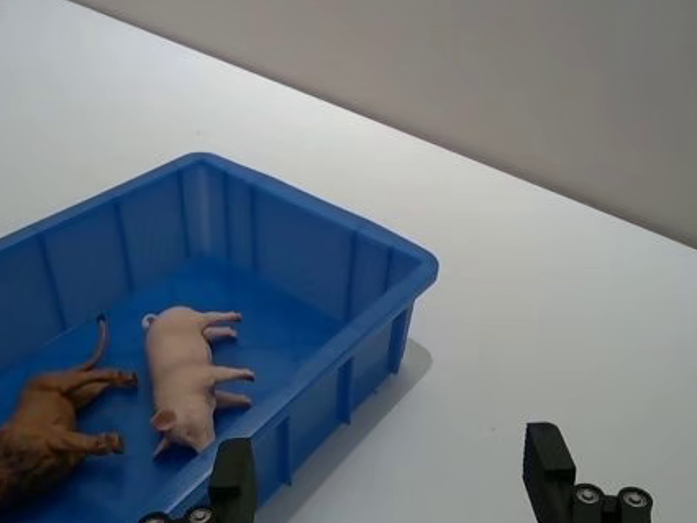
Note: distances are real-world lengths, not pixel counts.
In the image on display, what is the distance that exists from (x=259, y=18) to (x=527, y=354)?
1.593ft

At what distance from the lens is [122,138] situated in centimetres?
57.8

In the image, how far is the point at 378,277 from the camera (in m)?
0.363

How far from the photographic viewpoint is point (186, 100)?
64.6 centimetres

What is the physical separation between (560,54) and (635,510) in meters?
0.449

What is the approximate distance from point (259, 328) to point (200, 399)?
8.3cm

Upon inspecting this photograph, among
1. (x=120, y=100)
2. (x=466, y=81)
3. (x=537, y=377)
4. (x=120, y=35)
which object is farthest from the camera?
(x=120, y=35)

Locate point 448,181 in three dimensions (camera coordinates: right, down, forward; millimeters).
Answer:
(87, -69, 559)

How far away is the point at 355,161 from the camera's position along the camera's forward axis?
0.573m

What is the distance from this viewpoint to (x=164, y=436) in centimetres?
30.3

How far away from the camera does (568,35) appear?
1.663 feet

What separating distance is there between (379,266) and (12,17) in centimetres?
67.2

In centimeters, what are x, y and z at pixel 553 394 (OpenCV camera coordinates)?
(11.9, 7.7, 36.7)

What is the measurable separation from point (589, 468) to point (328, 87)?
480 millimetres

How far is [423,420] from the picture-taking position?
344 millimetres

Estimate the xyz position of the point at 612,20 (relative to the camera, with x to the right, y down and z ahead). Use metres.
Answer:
(0.198, -0.181, 0.481)

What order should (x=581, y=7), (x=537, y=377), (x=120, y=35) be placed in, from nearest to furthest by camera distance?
(x=537, y=377) < (x=581, y=7) < (x=120, y=35)

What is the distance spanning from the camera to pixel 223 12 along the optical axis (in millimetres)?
729

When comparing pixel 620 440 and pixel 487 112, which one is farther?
pixel 487 112

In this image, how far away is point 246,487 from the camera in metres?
0.160

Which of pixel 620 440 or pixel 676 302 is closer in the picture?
pixel 620 440

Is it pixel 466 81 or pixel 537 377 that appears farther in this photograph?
pixel 466 81

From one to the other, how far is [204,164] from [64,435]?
0.187m
